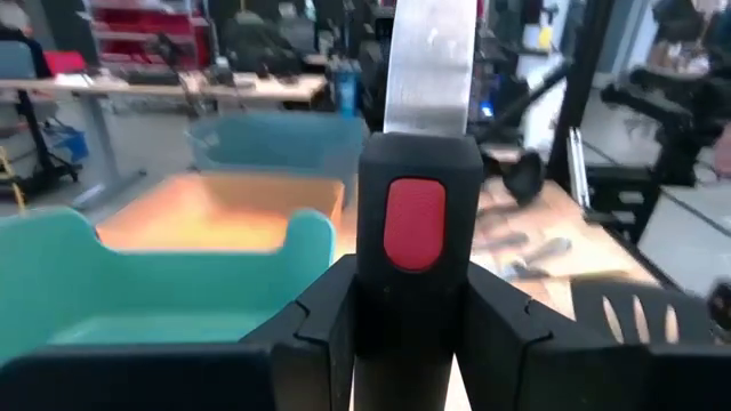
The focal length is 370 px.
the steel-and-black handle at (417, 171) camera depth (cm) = 7.7
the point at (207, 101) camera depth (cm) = 194.9
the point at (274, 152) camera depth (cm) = 71.7
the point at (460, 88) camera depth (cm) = 8.0
